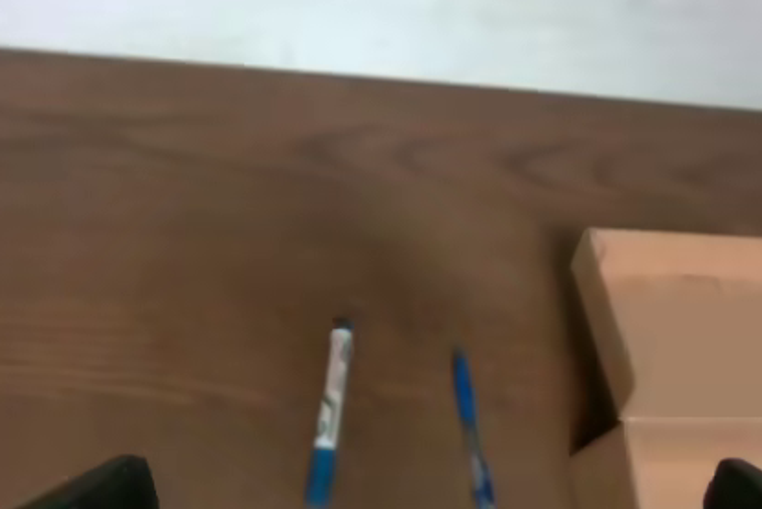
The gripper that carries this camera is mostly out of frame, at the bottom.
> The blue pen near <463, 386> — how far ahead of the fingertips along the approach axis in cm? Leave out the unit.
31.9
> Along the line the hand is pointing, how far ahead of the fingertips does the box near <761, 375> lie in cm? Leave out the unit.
26.7
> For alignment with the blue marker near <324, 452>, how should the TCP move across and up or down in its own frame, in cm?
7.2 to the left / 22.9 down
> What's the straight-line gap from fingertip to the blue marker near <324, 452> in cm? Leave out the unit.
35.3
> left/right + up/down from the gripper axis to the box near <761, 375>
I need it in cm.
23.2 to the right / 16.8 down
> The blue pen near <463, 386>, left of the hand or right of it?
right
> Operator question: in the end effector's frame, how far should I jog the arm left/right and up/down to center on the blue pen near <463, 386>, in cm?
3.1 to the right / 21.5 down
